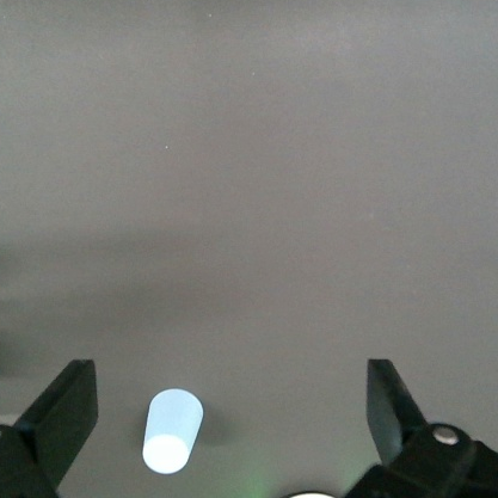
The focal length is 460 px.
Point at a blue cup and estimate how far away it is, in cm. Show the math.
Pixel: (173, 429)
Opposite edges: (161, 472), (181, 389)
Span in the image = √((181 − 161)² + (472 − 389)²) = 85 px
Actual span ≈ 10.6 cm
Depth = focal length × actual span / span in the image = 460 × 10.6 / 85 = 57.4 cm
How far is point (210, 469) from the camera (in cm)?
67.8
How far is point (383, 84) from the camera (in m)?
0.542
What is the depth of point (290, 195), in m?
0.575
